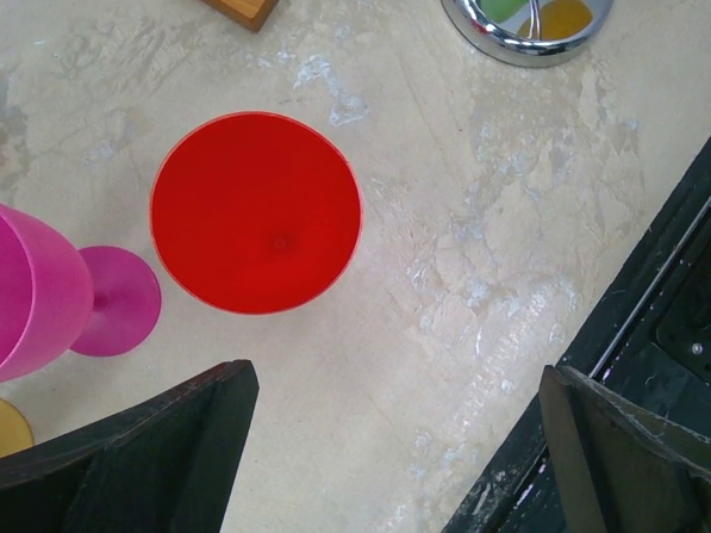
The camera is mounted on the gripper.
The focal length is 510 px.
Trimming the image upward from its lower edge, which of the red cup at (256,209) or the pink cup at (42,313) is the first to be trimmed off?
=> The pink cup
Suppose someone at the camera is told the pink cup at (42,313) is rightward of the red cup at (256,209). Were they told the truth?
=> No
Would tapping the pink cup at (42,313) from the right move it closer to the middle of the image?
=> No
